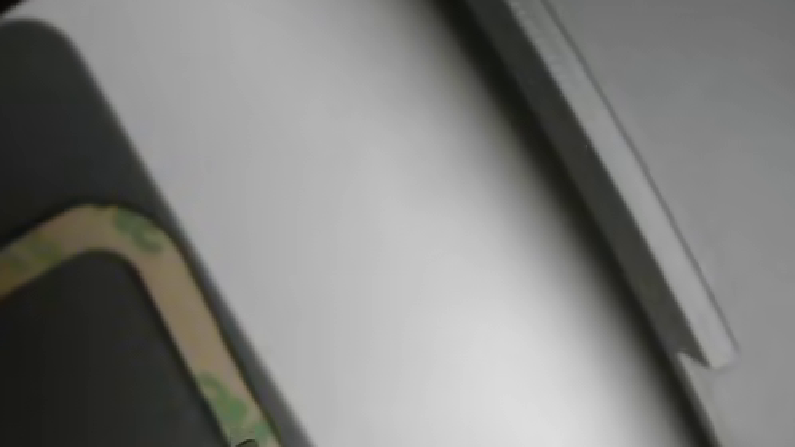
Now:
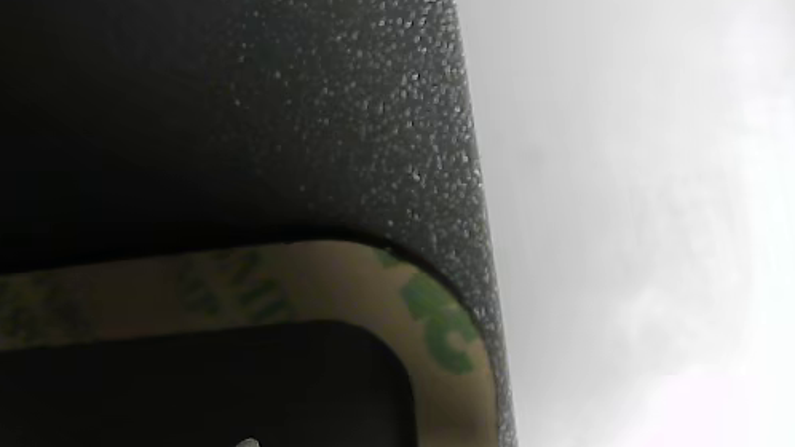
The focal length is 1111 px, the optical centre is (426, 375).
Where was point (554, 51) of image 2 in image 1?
[143, 71]
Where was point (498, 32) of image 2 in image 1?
[112, 74]
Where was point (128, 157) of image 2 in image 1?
out of view
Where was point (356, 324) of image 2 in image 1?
[97, 248]
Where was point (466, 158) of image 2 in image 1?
[120, 143]
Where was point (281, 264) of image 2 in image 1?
[50, 232]
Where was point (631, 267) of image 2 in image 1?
[229, 162]
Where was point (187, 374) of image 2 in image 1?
[26, 310]
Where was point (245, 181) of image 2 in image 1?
[20, 199]
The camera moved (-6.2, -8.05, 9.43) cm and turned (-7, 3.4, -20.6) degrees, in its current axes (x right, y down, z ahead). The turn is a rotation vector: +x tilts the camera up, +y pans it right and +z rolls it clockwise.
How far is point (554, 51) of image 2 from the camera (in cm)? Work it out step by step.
Same point in image 1: (143, 71)
Lens distortion: too large to triangulate
Estimated depth ≈ 13.4 cm
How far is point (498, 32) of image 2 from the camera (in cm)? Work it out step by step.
Same point in image 1: (112, 74)
Lens distortion: too large to triangulate
Estimated depth ≈ 13.2 cm
